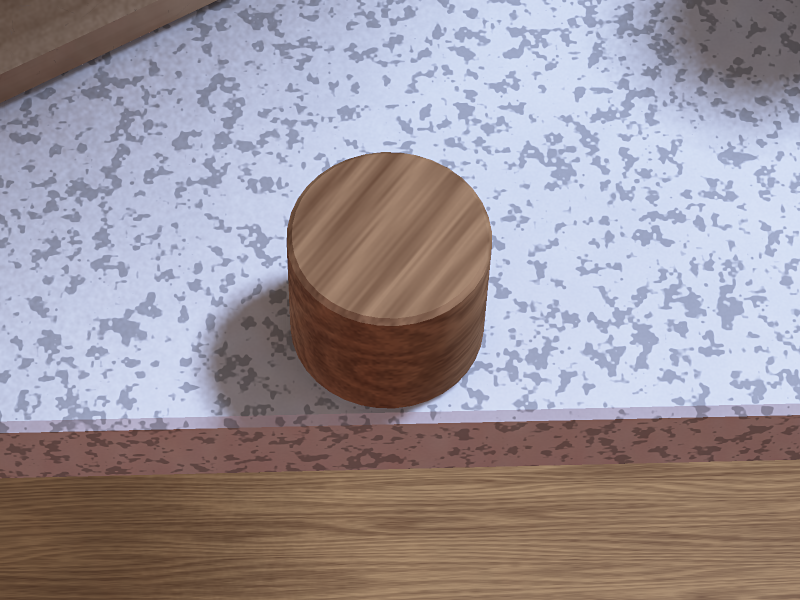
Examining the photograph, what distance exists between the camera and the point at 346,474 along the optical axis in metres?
1.574

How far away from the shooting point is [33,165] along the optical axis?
57.0cm

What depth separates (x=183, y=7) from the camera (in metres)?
0.588

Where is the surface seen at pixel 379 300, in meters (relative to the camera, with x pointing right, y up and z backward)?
(-0.004, 0.000, -0.505)

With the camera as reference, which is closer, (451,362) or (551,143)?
(451,362)

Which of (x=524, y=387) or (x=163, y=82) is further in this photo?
(x=163, y=82)

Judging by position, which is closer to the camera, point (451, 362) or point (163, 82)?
point (451, 362)

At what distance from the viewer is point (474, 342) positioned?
0.534m

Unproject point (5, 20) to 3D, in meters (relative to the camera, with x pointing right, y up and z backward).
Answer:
(-0.097, 0.069, -0.576)

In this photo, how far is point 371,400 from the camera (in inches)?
21.00

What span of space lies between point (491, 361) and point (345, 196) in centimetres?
5.6

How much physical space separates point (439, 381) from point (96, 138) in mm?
111

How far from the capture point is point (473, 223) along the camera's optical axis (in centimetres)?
51.6

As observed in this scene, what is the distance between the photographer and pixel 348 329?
1.668 ft

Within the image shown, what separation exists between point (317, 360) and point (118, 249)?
62mm

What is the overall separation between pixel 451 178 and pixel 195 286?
0.072 m

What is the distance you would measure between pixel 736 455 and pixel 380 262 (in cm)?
10.7

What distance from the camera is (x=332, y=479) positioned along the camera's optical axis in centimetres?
157.2

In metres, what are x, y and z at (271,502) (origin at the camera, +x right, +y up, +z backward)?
(-0.086, -0.136, -1.562)

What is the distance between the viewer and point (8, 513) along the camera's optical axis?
5.100 ft

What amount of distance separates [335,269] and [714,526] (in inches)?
42.71
